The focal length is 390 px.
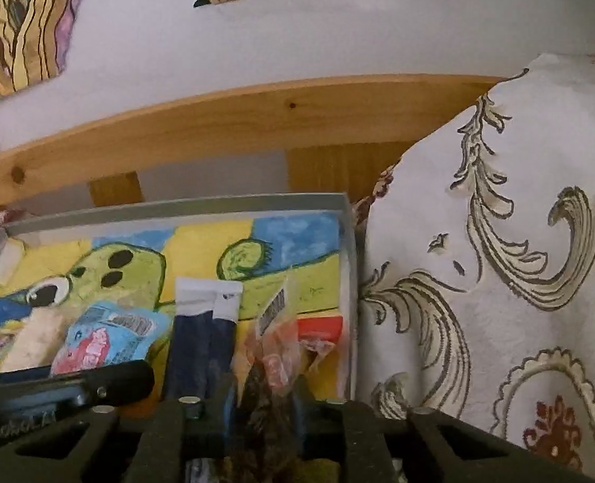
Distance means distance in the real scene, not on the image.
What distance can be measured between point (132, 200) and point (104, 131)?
0.230 feet

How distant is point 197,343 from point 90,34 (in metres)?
0.340

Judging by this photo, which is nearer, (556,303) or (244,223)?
(556,303)

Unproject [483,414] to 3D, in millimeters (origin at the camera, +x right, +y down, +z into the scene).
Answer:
(76, 66, 135)

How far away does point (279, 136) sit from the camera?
12.38 inches

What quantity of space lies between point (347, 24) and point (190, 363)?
319 mm

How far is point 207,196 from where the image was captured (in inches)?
12.06

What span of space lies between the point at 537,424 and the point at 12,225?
45.0 cm

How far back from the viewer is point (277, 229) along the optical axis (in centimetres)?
29.8

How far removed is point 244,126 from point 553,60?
23.9cm

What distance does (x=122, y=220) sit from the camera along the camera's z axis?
0.323m

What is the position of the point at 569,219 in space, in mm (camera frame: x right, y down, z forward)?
(121, -14, 146)

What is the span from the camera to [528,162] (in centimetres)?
17.7

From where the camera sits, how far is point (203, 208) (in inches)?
12.24

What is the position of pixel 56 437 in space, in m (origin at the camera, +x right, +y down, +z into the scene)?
(-0.050, 0.040, 0.064)

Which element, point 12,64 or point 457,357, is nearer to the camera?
point 457,357

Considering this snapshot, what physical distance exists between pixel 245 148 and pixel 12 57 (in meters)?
0.312

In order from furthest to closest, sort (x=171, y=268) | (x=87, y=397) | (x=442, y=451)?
(x=171, y=268), (x=87, y=397), (x=442, y=451)

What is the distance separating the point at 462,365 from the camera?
148mm

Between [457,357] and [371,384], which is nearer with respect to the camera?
[457,357]

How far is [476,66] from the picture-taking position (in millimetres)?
337

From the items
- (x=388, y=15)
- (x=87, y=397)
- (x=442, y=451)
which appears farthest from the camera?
(x=388, y=15)

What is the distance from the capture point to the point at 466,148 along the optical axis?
21.1cm
